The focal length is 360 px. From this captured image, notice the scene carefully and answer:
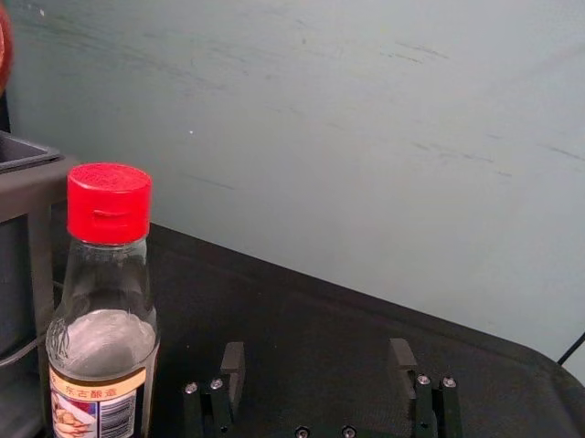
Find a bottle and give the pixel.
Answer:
[102, 302]

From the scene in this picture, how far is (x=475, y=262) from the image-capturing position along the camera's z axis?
67.6cm

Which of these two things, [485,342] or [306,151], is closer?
[485,342]

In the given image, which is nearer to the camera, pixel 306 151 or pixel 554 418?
pixel 554 418

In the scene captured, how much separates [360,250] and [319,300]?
35.1 cm

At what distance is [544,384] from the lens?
14.23 inches

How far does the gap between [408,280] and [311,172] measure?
0.291 m

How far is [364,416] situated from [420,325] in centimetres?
14.2

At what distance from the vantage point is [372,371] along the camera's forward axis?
32.0cm

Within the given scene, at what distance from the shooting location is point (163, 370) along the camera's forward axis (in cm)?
26.8

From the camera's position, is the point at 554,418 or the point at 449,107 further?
the point at 449,107

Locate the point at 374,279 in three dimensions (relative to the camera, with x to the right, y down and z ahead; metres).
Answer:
(0.169, 0.123, 0.737)

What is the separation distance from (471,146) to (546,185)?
0.142 m

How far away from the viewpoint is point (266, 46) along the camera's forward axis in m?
0.611

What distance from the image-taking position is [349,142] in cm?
64.3

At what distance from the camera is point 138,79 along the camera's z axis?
679mm

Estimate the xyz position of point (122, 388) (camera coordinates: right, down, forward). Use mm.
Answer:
(-81, 81, 170)

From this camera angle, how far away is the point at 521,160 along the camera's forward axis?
592mm
